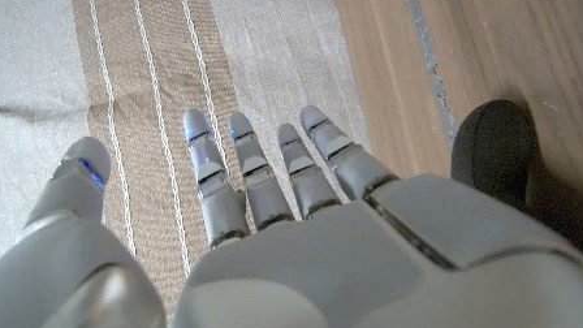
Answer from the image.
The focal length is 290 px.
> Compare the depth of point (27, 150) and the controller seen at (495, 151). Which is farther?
point (27, 150)
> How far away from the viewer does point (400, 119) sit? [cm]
39.8
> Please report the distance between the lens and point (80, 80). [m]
0.568
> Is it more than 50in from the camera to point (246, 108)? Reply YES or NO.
NO
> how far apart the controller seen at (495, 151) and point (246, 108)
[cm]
42.5
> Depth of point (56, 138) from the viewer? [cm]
54.4
